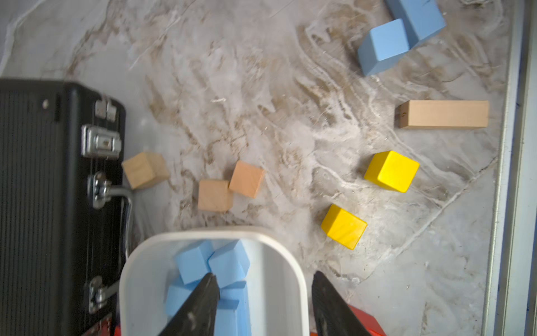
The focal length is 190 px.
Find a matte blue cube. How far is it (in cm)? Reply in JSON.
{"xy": [191, 259], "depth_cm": 19.3}
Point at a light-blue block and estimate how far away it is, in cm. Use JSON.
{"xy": [383, 48], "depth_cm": 17.8}
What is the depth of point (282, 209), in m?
0.22
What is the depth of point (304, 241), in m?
0.22
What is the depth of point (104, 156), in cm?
19.4
